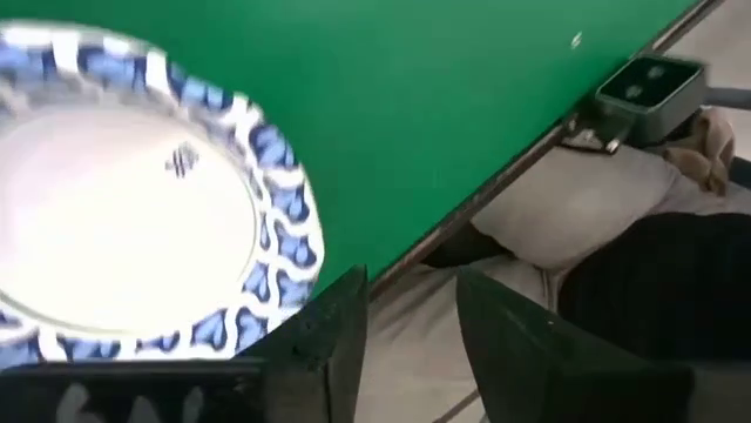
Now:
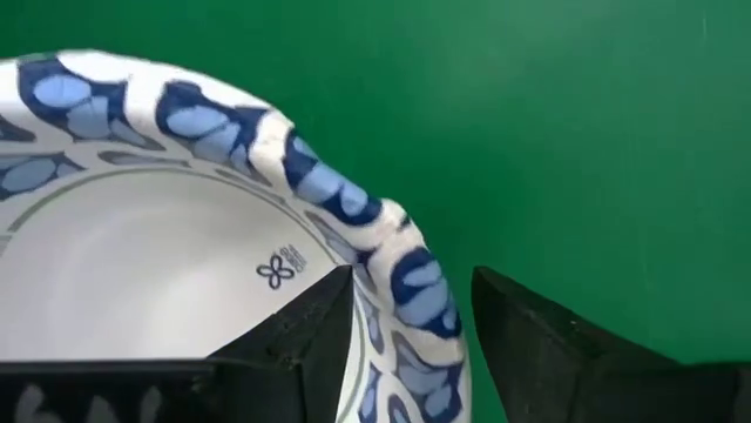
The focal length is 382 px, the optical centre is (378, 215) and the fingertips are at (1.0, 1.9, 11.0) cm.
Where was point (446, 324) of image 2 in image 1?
[287, 162]
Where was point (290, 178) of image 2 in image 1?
[174, 93]
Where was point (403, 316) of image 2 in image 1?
[266, 165]
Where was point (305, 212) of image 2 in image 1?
[188, 115]
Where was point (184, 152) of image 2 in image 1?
[98, 90]
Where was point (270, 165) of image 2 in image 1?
[160, 88]
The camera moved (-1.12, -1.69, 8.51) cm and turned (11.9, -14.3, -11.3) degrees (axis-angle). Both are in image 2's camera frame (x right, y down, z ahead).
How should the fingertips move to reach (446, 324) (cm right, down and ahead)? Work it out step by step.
In image 1: (287, 162)
Lens distortion: small
Without the rotation = (287, 162) rotated by (-11.9, 14.3, 11.3) degrees = (388, 235)
Parallax in y = 235 − 324 = -89 px
Pixels from centre = 235 − 215 = 20 px
Depth = (focal length × move down − pixels from centre × move ahead) / parallax = (382 × (-1.69) − 20 × 8.51) / (-89) = (-645.58 − 170.2) / (-89) = -815.78 / (-89) = 9.2 cm
Right of the camera = (x − centre x) × depth / focal length = (446 − 378) × 9.2 / 382 = 1.6 cm
Down from the camera = (y − centre y) × depth / focal length = (324 − 215) × 9.2 / 382 = 2.6 cm
Offset = (right, down, depth) − fingertips = (1.6, 2.6, 9.2) − (1.0, 1.9, 11.0) = (0.6, 0.7, -1.8) cm
Between the fingers? yes
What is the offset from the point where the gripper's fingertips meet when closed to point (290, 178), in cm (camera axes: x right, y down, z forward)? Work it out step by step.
In image 1: (174, 93)
Lens distortion: small, but the shift is too small to rely on once the turn is undone
Depth by eye ≈ 9.1 cm
Right of the camera = (x − centre x) × depth / focal length = (290 − 378) × 9.1 / 382 = -2.1 cm
Down from the camera = (y − centre y) × depth / focal length = (178 − 215) × 9.1 / 382 = -0.9 cm
Offset = (right, down, depth) − fingertips = (-2.1, -0.9, 9.1) − (1.0, 1.9, 11.0) = (-3.1, -2.8, -1.9) cm
Between the fingers? no
